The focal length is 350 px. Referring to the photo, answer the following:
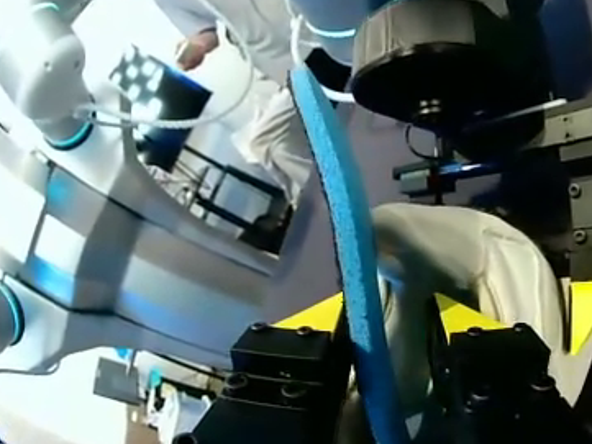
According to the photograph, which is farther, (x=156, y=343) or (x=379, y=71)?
(x=156, y=343)

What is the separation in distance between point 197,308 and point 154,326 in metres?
0.12

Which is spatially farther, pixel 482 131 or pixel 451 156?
pixel 451 156

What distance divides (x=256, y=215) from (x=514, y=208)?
260.8cm

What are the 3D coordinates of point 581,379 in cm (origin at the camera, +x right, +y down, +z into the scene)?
(11.9, 8.0, 10.5)

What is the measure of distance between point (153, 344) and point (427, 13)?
2.764 ft

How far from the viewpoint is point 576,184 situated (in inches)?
4.26

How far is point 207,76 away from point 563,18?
102.67 inches

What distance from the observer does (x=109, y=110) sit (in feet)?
1.82

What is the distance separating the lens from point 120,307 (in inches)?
26.71

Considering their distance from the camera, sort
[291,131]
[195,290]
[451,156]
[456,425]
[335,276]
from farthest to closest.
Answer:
[291,131], [195,290], [335,276], [451,156], [456,425]

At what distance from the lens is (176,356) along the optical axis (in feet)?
2.55

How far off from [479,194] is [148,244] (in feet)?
2.15

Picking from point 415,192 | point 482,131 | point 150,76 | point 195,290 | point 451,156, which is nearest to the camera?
point 482,131

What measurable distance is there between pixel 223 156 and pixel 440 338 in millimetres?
2753

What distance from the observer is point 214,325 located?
29.27 inches

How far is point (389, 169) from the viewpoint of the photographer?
0.34 m

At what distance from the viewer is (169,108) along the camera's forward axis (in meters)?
2.54

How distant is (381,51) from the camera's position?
0.11 m

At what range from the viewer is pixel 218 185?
265.2 centimetres

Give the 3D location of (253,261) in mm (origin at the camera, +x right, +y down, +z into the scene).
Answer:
(-109, 99, 865)

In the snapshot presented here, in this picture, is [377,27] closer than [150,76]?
Yes

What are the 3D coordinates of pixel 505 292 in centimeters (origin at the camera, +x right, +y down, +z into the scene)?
(7.2, 2.8, 10.5)
